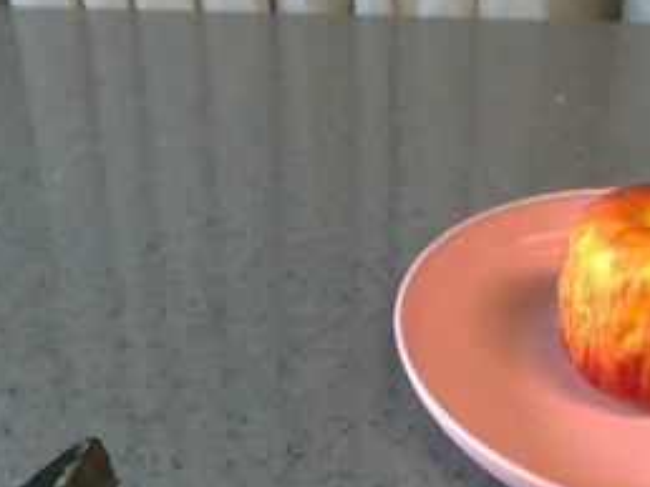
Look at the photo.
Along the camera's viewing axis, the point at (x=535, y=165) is 0.51 meters out.
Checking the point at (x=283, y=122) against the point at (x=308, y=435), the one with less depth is the point at (x=308, y=435).
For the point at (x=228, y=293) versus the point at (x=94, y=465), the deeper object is the point at (x=228, y=293).
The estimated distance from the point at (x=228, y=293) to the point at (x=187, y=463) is 0.10 meters.
